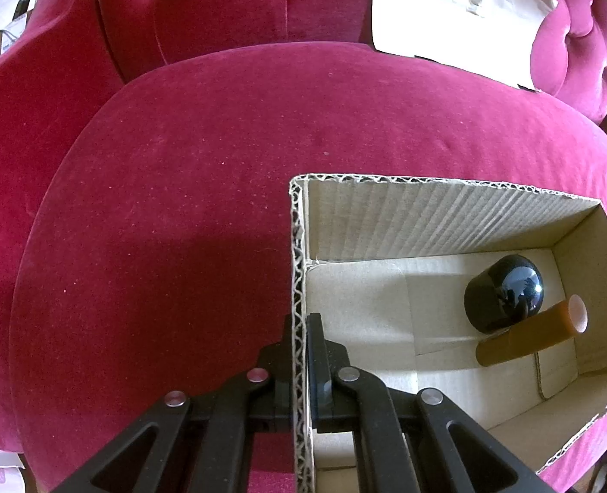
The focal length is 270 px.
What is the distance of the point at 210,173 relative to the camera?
0.233 meters

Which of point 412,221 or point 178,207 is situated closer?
point 412,221

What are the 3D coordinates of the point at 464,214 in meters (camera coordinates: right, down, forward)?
(0.093, -0.018, 0.133)

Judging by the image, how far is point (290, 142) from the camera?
0.790ft

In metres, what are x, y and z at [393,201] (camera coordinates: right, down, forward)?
(0.045, -0.022, 0.127)

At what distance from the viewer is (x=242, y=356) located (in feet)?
0.547

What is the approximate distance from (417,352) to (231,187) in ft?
0.639

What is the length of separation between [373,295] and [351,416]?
10.5 cm

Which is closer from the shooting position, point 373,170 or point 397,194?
point 397,194

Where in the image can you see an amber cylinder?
[529,335]

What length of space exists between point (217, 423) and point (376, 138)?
25.5 cm

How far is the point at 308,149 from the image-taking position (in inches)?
9.28

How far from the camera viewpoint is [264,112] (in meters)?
0.263

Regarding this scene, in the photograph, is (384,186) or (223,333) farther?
(223,333)

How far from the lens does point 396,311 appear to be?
0.509 ft

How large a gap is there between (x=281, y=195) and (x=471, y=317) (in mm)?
173

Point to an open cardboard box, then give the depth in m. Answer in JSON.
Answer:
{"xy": [434, 214], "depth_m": 0.134}

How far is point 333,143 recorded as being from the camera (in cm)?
23.7

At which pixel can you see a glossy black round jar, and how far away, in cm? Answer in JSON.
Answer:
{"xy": [503, 296], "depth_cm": 12.1}

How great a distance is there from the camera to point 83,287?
0.652 ft
